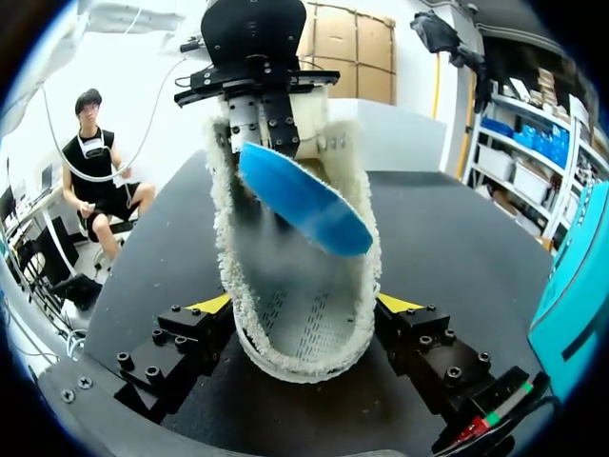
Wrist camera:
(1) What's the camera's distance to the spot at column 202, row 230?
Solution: Estimated at 19.5 centimeters.
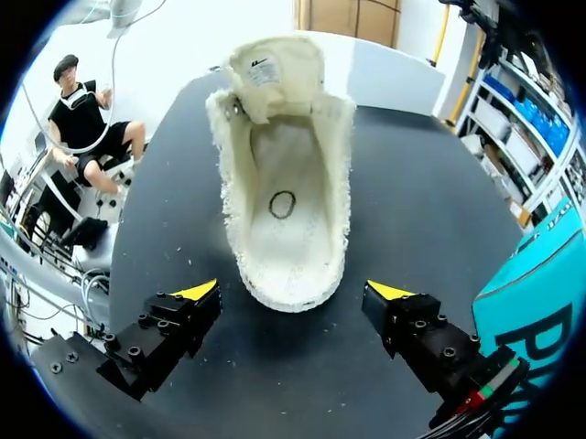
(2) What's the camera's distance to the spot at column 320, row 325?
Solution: Estimated at 12.5 centimeters.
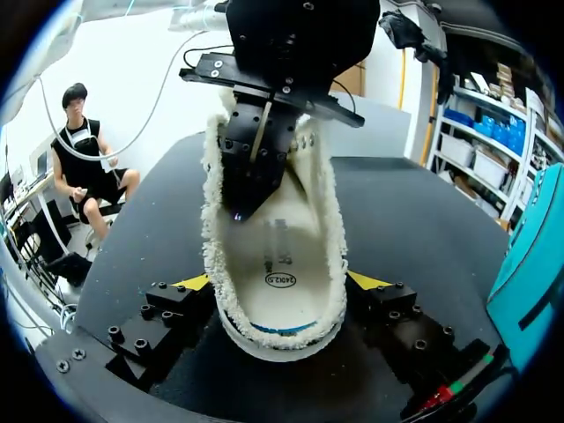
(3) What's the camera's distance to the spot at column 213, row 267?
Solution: Estimated at 8.3 centimeters.
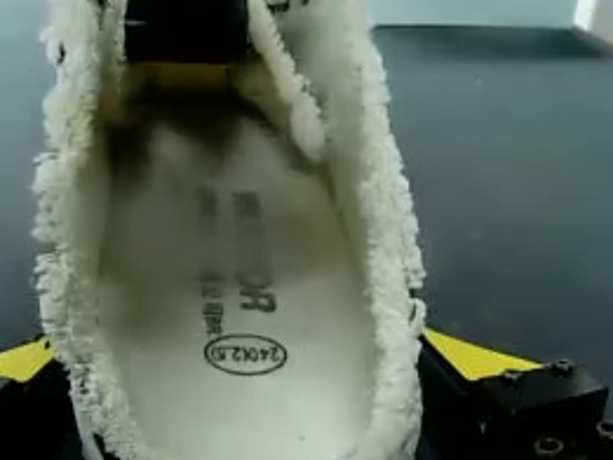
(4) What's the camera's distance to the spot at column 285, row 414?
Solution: Estimated at 9.4 centimeters.
